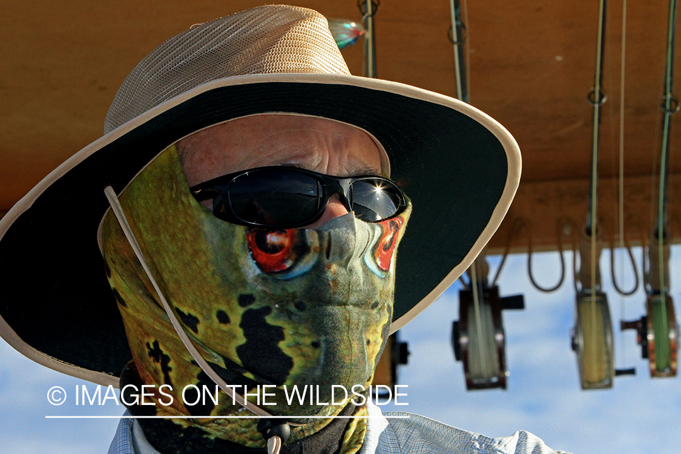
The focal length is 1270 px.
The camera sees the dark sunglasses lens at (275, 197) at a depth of 82.5 cm.
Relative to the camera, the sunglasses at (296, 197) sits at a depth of 82.6 cm.
